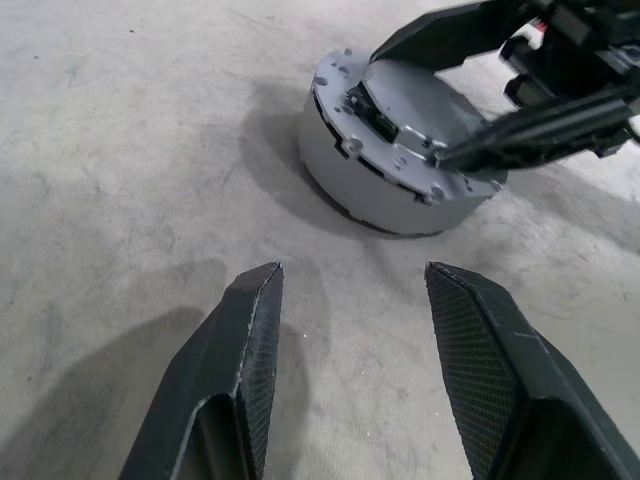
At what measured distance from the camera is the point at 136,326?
0.109 metres

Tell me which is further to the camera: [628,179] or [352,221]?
[628,179]

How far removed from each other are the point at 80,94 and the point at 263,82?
0.084 m

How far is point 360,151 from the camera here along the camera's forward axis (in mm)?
143

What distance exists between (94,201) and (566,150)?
17.5 centimetres

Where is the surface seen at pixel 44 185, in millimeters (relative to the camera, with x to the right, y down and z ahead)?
(-89, -18, 126)

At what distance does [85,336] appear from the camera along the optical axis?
0.103 metres

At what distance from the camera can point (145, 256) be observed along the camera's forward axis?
123mm

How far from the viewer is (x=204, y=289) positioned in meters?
0.123

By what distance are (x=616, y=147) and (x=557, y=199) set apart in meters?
0.080

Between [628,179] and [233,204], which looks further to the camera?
[628,179]

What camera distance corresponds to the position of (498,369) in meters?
0.066

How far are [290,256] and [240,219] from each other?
0.076ft

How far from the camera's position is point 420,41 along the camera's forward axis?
0.584ft

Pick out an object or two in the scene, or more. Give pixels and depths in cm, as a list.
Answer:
- lid [418,98]: 16.7 cm

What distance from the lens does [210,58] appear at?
0.197m

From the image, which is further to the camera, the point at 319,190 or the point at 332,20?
the point at 332,20

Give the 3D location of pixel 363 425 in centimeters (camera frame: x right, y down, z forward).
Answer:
(1.4, 5.5, 11.6)
